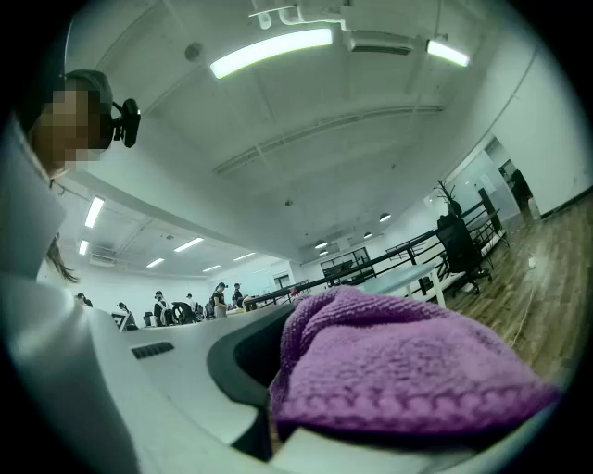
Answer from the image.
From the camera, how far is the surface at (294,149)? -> 2.656 m.
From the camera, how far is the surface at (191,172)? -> 1.792 m.
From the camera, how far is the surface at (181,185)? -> 1.562 m.
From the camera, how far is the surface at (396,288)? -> 1.134 m.
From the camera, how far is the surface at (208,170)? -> 2.217 m.
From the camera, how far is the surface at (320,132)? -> 2.236 m.
